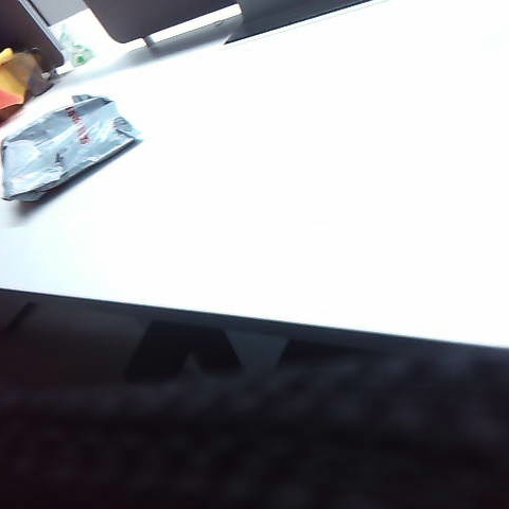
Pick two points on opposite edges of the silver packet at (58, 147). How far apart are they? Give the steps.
Actual size ≈ 20.6 cm
Opposite edges: (2, 181), (118, 112)
Size in pixels = √((118 − 2)² + (181 − 112)²) = 135 px
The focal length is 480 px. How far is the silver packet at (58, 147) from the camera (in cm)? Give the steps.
Depth = focal length × actual size ÷ size in pixels = 480 × 20.6 ÷ 135 = 73.2 cm
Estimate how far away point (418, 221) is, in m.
0.381
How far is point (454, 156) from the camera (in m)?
0.420
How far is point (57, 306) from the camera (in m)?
0.539
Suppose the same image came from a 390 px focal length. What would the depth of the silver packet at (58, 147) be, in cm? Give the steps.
Depth = focal length × actual size ÷ size in pixels = 390 × 20.6 ÷ 135 = 59.5 cm
